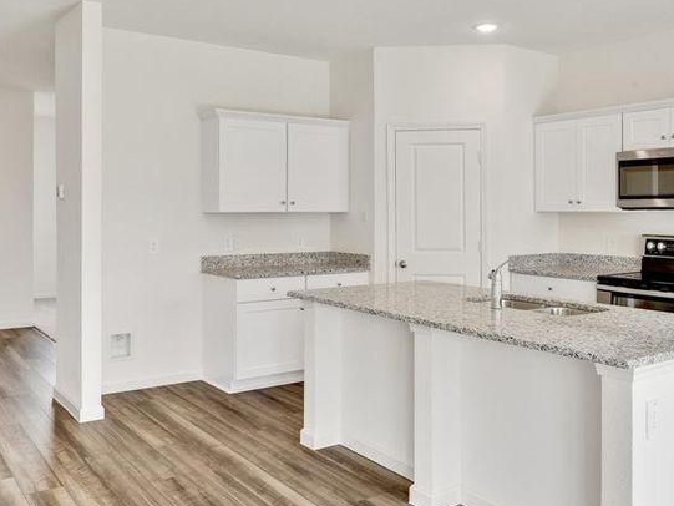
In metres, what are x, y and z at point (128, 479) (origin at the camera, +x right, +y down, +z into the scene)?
(-1.02, 1.12, 3.58)

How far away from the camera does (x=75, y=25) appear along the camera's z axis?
175 inches

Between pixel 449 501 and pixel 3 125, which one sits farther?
pixel 3 125

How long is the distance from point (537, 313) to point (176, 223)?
10.3 ft

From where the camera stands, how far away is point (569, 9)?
14.1 feet

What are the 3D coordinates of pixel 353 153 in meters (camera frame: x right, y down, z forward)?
(0.14, -0.83, 5.81)

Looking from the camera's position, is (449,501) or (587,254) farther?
(587,254)

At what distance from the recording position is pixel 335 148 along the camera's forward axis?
579cm

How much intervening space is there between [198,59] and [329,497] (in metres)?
3.53

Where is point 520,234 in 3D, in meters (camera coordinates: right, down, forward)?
(1.47, -0.15, 5.48)

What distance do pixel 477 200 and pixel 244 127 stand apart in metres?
1.88

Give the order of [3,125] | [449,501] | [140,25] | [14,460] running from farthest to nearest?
[3,125]
[140,25]
[14,460]
[449,501]

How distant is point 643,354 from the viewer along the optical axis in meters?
2.23

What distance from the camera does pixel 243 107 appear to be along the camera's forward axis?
5.62 m

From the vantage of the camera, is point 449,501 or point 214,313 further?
point 214,313

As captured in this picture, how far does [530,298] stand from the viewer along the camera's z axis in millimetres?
3587

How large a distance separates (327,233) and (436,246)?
1.11m

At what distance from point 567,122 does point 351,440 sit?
2935 millimetres

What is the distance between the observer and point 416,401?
10.4 ft

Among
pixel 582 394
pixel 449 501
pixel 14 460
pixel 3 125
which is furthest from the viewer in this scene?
pixel 3 125

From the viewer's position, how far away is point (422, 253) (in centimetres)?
549

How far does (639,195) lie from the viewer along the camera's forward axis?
4701 millimetres

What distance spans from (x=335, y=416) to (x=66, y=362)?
2031 mm
